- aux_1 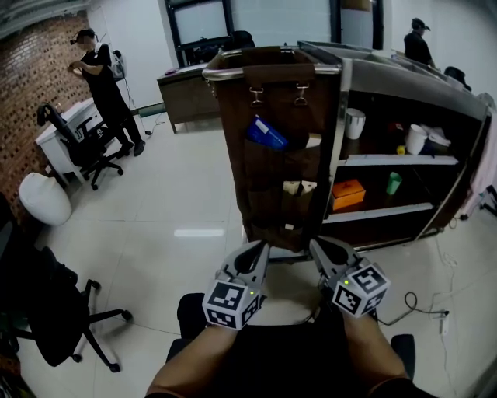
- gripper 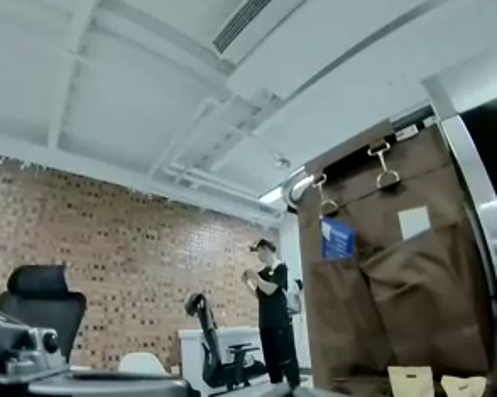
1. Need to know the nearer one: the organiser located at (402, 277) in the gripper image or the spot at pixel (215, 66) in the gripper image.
organiser located at (402, 277) in the gripper image
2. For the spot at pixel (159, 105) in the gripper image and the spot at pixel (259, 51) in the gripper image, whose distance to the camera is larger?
spot at pixel (159, 105) in the gripper image
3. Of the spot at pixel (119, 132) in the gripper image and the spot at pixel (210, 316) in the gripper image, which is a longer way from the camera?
spot at pixel (119, 132) in the gripper image
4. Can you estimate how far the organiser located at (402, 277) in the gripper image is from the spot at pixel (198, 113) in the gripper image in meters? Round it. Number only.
2.5
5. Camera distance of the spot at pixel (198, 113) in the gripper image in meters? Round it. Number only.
2.5
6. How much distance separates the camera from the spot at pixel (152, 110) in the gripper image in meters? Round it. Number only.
2.7
